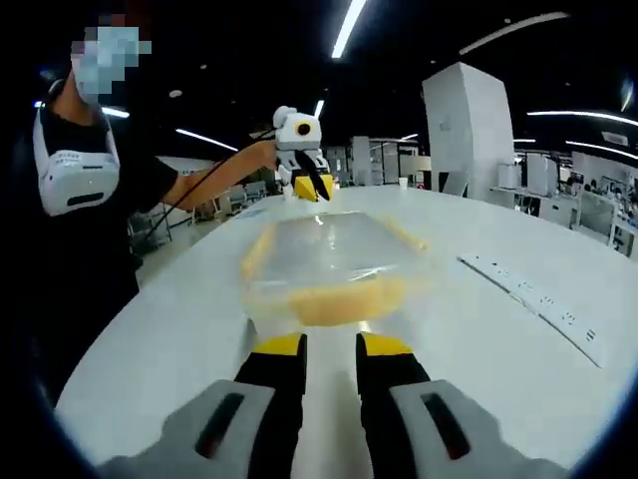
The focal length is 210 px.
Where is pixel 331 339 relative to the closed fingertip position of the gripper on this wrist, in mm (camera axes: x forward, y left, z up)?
(50, 10, -32)

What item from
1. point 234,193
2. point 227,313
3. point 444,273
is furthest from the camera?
point 234,193

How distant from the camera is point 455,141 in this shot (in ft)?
7.91

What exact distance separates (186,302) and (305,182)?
251 mm

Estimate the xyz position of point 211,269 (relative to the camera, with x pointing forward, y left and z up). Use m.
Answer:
(0.348, 0.222, -0.050)

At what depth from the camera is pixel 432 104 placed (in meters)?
2.68

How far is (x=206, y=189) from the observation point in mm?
412

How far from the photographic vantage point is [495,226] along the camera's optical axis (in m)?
0.45

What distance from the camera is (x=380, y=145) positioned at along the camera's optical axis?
5953 mm

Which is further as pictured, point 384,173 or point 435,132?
point 384,173

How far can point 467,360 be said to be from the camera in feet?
0.41

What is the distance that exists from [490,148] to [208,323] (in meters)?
3.35

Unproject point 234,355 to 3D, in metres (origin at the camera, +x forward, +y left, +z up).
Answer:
(0.158, 0.087, -0.102)

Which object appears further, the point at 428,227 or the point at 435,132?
the point at 435,132

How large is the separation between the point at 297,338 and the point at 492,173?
10.658 ft

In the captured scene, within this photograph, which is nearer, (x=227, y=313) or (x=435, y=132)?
(x=227, y=313)

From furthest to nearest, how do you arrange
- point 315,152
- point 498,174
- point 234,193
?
point 234,193 > point 498,174 > point 315,152

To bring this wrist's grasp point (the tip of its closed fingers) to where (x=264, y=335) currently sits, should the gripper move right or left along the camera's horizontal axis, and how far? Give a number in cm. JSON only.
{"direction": "left", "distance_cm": 7.5}

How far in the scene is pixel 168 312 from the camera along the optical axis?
21.4cm

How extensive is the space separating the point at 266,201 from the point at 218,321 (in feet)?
4.44

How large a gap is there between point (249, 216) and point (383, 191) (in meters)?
0.88

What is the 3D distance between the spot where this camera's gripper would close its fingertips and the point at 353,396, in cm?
5.2

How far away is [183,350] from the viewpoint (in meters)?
0.15

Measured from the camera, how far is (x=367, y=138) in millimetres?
5932

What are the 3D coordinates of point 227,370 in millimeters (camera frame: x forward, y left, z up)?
(140, 87, -108)

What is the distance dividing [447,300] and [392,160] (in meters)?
6.67

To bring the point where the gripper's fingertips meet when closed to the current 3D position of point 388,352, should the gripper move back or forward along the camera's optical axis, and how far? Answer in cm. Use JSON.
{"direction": "back", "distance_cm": 4.0}
